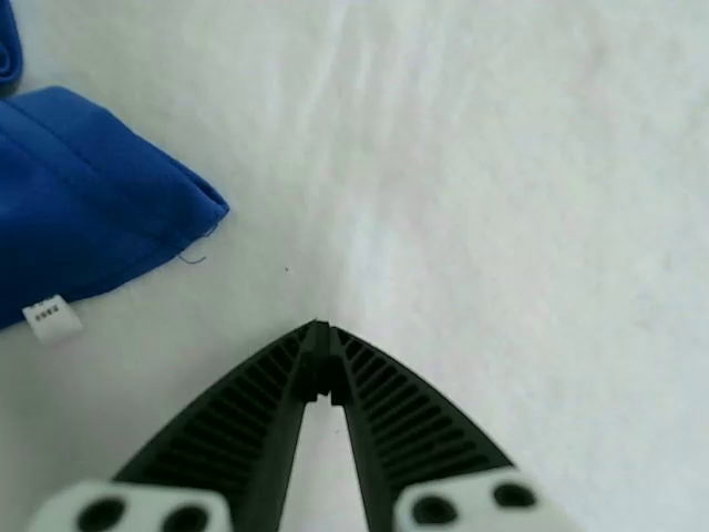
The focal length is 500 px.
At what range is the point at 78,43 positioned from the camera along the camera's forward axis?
138mm

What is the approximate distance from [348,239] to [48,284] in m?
0.079

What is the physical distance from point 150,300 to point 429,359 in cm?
8.0

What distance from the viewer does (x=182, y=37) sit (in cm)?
13.4

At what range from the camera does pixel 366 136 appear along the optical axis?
0.429 ft

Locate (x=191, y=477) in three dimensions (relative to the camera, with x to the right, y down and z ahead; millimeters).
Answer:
(-26, 34, 81)

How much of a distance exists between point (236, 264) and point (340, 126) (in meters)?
0.047

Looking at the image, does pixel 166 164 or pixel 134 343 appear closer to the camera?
pixel 166 164

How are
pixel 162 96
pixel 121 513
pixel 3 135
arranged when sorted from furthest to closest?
pixel 162 96, pixel 3 135, pixel 121 513

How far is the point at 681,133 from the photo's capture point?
0.399 feet

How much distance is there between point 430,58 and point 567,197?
4.9 centimetres

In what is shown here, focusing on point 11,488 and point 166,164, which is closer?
point 166,164

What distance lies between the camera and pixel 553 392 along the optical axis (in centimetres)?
13.1

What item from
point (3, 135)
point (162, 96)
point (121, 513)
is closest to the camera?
point (121, 513)

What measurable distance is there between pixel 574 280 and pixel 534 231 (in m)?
0.016

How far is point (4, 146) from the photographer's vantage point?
0.107 m

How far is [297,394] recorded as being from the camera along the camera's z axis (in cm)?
11.0

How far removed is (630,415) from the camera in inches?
5.09

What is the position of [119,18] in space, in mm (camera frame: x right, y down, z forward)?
(-63, -67, 135)

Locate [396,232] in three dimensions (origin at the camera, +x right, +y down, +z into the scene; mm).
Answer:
(11, -9, 132)

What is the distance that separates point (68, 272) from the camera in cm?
12.7

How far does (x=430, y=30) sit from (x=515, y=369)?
9.0 centimetres
